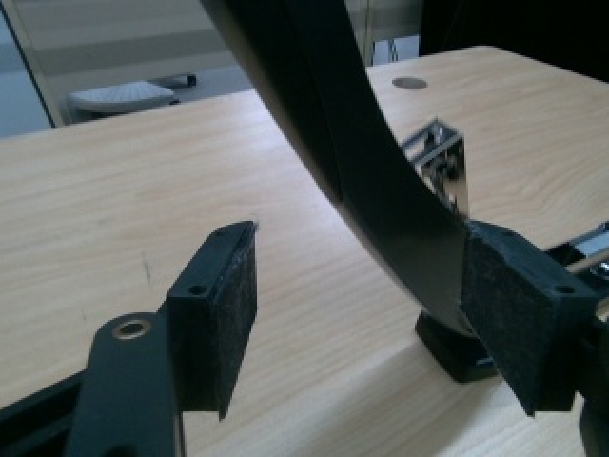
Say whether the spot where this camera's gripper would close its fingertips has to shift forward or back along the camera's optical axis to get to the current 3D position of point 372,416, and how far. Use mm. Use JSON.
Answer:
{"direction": "forward", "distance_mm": 95}

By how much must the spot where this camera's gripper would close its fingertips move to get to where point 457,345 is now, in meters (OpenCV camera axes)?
(0.069, 0.057, 0.108)

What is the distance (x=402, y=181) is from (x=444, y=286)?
5.4 centimetres

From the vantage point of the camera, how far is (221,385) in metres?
0.076

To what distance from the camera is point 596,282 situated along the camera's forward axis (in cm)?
25.3

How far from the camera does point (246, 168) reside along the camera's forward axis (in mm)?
394

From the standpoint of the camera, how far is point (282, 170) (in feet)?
1.278

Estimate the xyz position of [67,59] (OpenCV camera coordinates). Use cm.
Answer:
(-69.6, -49.6, 121.9)

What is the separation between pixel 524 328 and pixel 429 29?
1550mm

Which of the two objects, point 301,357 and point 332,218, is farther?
point 332,218

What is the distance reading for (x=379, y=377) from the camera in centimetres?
22.4

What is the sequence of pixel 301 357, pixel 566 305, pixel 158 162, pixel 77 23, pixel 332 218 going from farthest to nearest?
pixel 77 23
pixel 158 162
pixel 332 218
pixel 301 357
pixel 566 305

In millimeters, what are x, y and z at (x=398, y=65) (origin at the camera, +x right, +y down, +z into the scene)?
(145, -250, 628)

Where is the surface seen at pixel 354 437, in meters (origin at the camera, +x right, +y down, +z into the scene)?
(0.025, 0.101, 0.199)

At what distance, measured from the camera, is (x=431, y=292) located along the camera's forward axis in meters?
0.150

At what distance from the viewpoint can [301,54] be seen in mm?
93

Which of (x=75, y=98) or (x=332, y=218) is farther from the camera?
(x=75, y=98)

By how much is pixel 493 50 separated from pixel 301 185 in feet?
1.741

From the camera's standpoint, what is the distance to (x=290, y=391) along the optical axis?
0.716 feet

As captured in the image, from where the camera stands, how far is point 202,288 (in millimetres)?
74

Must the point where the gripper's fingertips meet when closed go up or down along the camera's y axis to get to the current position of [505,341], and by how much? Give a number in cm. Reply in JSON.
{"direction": "down", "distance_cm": 1.7}

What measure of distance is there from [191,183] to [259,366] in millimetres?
200

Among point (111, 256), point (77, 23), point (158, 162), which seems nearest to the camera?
point (111, 256)

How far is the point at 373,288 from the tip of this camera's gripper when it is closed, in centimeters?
16.8

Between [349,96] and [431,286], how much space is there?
0.078 m

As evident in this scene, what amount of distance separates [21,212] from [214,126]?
8.08 inches

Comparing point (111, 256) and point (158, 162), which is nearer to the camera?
point (111, 256)
